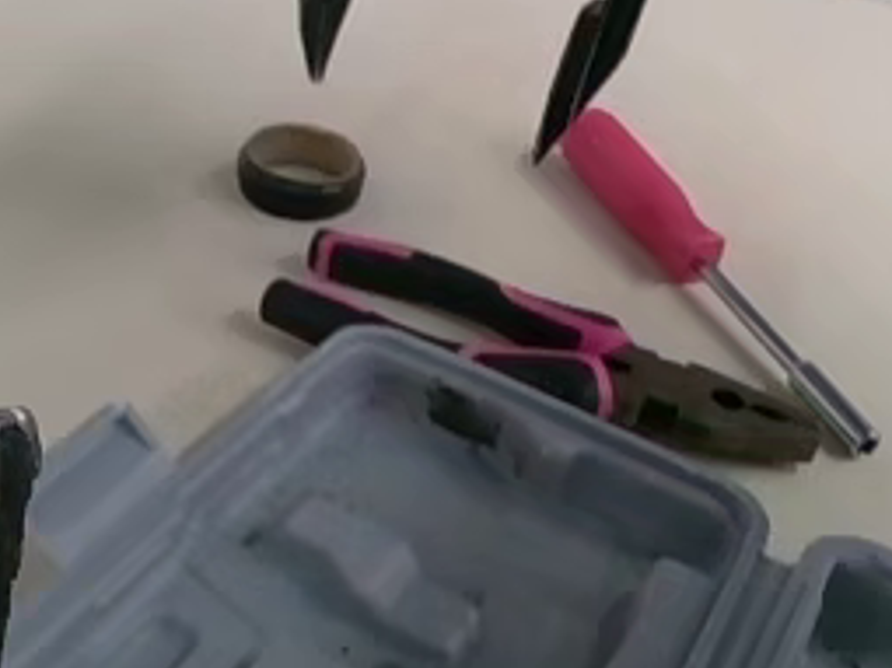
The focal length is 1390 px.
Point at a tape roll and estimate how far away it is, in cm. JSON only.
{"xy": [299, 173], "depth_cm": 44.9}
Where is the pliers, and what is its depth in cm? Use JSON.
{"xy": [571, 354], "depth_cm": 37.2}
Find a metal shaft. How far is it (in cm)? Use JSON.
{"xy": [806, 379], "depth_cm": 39.0}
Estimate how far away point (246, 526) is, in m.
0.307
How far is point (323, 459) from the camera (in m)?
0.331
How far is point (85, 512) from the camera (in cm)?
29.8
